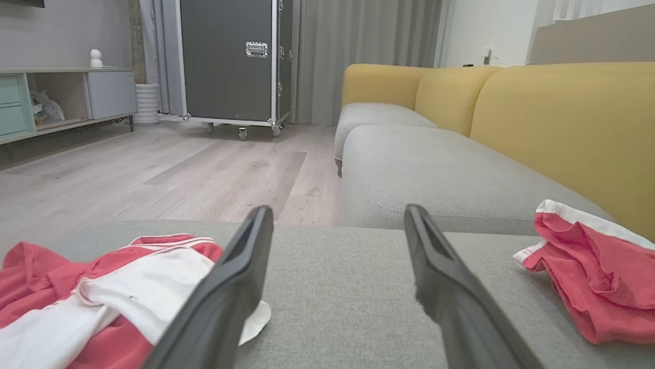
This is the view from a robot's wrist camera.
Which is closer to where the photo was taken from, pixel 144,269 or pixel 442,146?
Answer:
Pixel 144,269 is closest.
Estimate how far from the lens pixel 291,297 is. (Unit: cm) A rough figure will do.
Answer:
31 centimetres or so.
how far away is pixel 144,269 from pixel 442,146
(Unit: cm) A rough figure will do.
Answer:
Around 104 centimetres.
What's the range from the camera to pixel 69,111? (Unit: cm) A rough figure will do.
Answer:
228 centimetres.
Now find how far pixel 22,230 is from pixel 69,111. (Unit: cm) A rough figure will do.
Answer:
It's about 148 centimetres.
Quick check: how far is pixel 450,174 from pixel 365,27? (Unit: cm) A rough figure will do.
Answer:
About 315 centimetres, straight-line.
